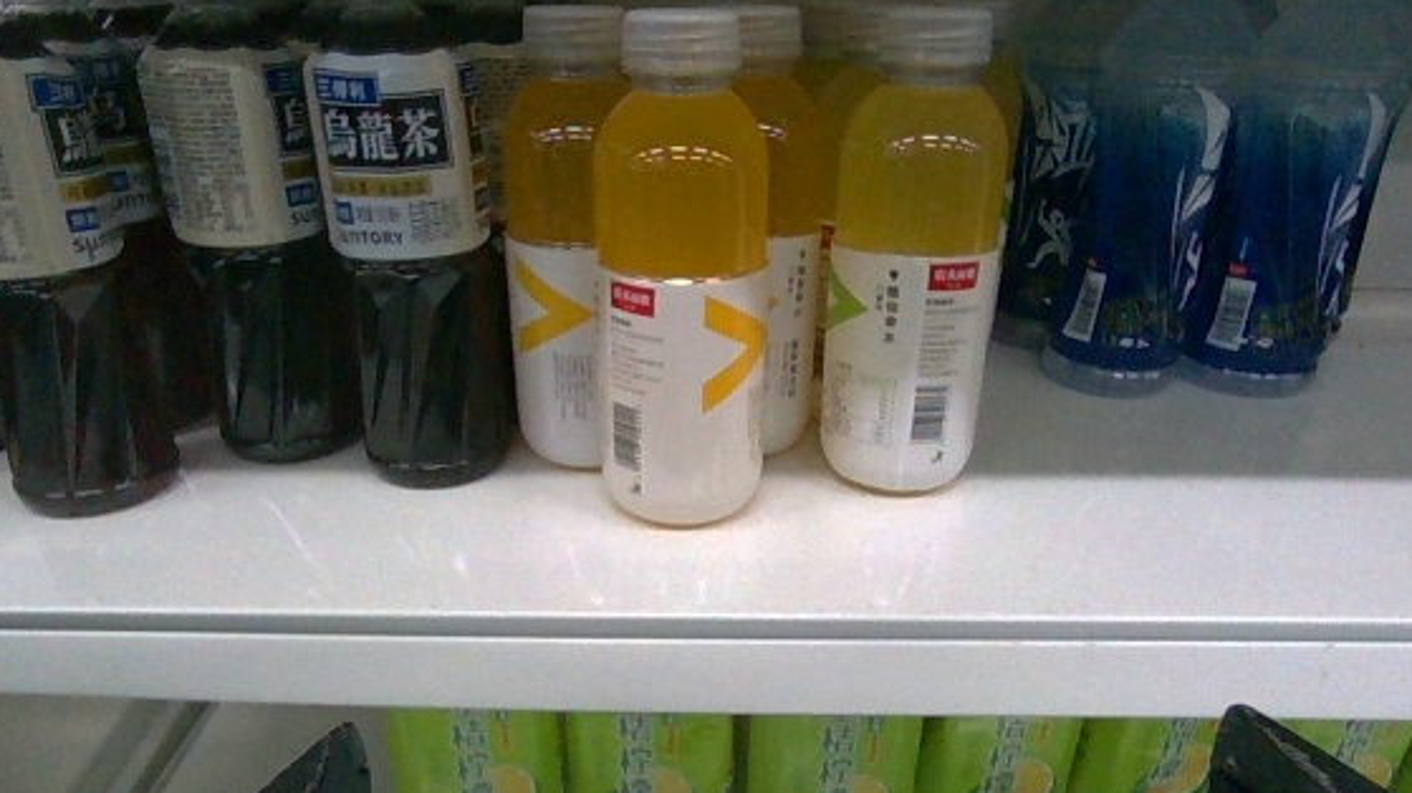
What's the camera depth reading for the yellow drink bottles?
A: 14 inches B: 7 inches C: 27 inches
A

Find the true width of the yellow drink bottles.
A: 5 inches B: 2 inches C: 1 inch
B

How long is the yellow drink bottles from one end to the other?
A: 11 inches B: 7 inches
B

